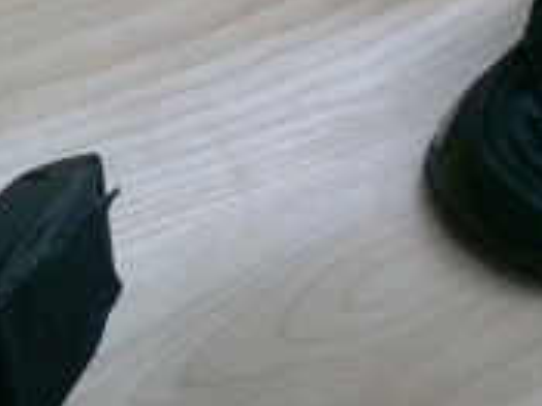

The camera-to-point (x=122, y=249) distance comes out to 8 inches.
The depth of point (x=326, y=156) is 9 inches.
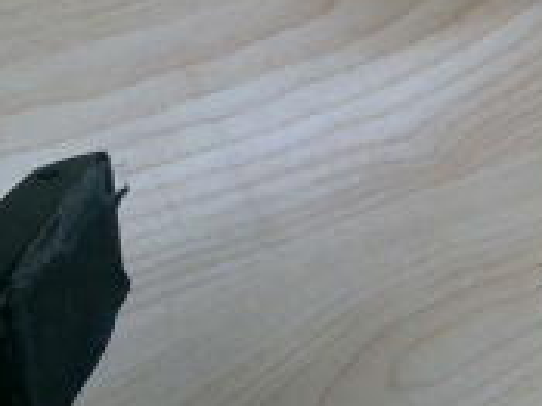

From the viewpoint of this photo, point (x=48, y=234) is 3 inches away.
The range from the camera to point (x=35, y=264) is 3 inches.
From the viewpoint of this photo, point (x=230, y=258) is 7 inches away.
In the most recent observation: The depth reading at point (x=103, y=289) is 4 inches.
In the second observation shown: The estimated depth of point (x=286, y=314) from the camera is 7 inches.
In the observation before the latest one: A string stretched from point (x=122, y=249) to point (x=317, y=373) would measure 3 inches.
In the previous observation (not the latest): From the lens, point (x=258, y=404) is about 7 inches away.
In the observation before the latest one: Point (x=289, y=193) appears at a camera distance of 8 inches.
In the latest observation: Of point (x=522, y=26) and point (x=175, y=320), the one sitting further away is point (x=522, y=26).
